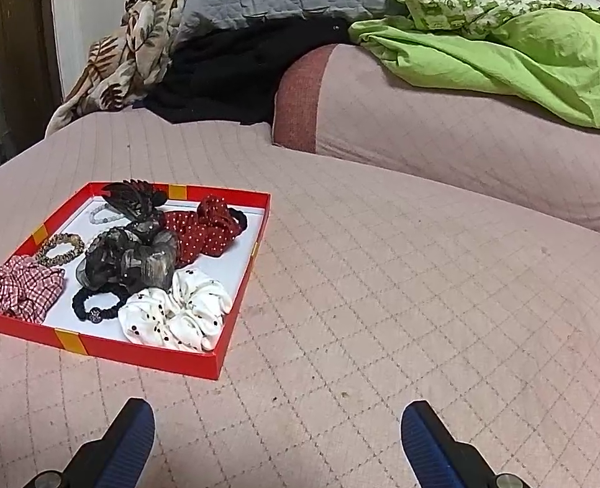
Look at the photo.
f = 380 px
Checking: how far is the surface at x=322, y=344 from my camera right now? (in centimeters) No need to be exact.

31 centimeters

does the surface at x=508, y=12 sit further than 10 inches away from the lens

yes

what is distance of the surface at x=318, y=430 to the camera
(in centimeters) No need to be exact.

24 centimeters

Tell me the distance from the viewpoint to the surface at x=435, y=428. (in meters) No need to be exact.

0.09 meters

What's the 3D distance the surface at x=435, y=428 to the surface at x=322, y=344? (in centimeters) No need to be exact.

23 centimeters

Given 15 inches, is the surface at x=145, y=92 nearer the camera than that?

no

